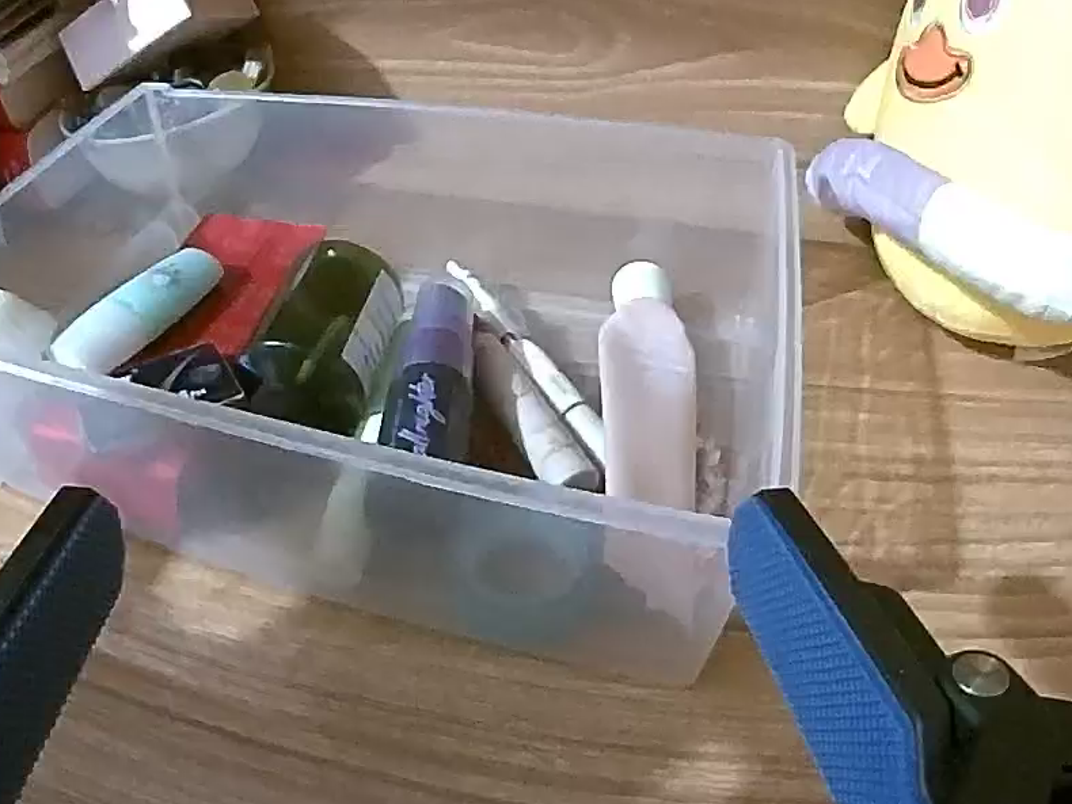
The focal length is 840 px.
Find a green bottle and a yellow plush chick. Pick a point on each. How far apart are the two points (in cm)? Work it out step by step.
Green bottle: at (318, 349), depth ≈ 25.0 cm
Yellow plush chick: at (1049, 73), depth ≈ 19.5 cm
Gap across the image ≈ 23.5 cm
Depth gap = 25.0 − 19.5 = 5.5 cm
Total distance = √(gap across the image² + depth gap²) = √(23.5² + 5.5²) = 24.1 cm
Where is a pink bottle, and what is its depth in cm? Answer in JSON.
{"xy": [650, 392], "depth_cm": 24.7}
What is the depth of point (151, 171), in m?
0.342
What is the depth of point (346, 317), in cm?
25.7
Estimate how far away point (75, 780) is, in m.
0.176
